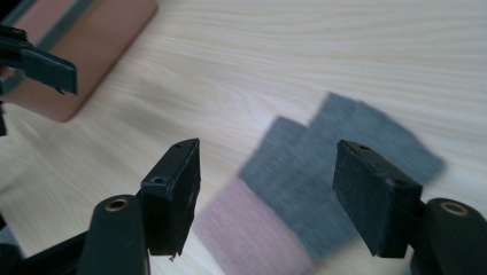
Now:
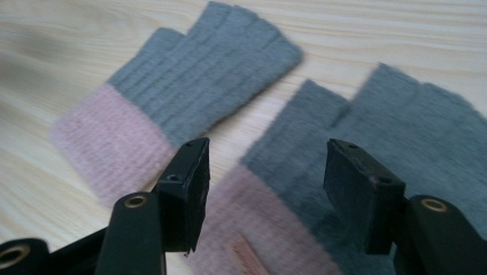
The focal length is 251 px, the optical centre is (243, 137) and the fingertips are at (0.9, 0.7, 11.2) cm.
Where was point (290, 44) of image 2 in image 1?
[429, 154]
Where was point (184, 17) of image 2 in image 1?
[301, 104]
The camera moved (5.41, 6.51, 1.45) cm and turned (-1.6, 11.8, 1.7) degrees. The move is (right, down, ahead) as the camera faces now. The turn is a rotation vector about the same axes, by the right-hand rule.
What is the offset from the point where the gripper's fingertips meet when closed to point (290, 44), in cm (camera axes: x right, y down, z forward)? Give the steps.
In image 1: (429, 154)
Lens distortion: small
Corrected for the turn = (429, 154) rotated by (1.6, -11.8, -1.7) degrees = (359, 141)
Disparity in y = 141 - 44 = 97 px
Pixels from centre = 141 - 137 = 4 px
Depth = (focal length × move down - pixels from centre × move ahead) / disparity = (251 × 6.51 - 4 × 1.45) / 97 = (1634.01 - 5.8) / 97 = 1628.21 / 97 = 16.8 cm
Right of the camera = (x - centre x) × depth / focal length = (290 - 243) × 16.8 / 251 = 3.1 cm
Down from the camera = (y - centre y) × depth / focal length = (44 - 137) × 16.8 / 251 = -6.2 cm
From the fingertips = (right, down, depth) - fingertips = (3.1, -6.2, 16.8) - (0.9, 0.7, 11.2) = (2.2, -6.9, 5.6) cm
If I closed now, would that point be between the fingertips? no
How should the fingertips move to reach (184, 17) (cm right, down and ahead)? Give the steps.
In image 1: (301, 104)
Lens distortion: small
Corrected for the turn = (301, 104) rotated by (1.6, -11.8, -1.7) degrees = (247, 97)
Disparity in y = 97 - 17 = 80 px
Pixels from centre = 97 - 137 = -40 px
Depth = (focal length × move down - pixels from centre × move ahead) / disparity = (251 × 6.51 - (-40) × 1.45) / 80 = (1634.01 - (-58)) / 80 = 1692.01 / 80 = 21.2 cm
Right of the camera = (x - centre x) × depth / focal length = (184 - 243) × 21.2 / 251 = -5.0 cm
Down from the camera = (y - centre y) × depth / focal length = (17 - 137) × 21.2 / 251 = -10.1 cm
From the fingertips = (right, down, depth) - fingertips = (-5.0, -10.1, 21.2) - (0.9, 0.7, 11.2) = (-5.9, -10.8, 10.0) cm
If I closed now, would that point be between the fingertips? no
